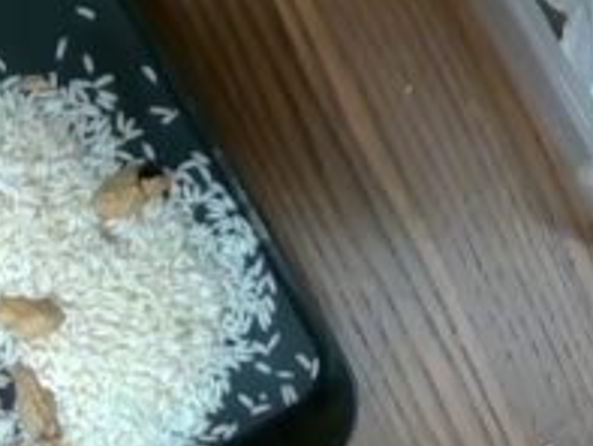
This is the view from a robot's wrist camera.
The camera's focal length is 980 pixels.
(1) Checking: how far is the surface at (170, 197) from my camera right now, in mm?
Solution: 309 mm.
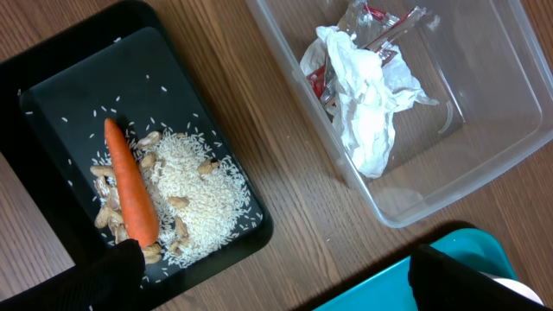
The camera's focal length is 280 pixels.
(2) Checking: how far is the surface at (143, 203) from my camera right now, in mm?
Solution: 286 mm.
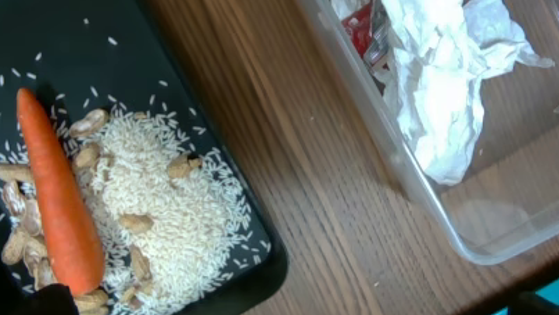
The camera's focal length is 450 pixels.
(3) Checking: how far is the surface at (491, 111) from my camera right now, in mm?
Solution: 316 mm.
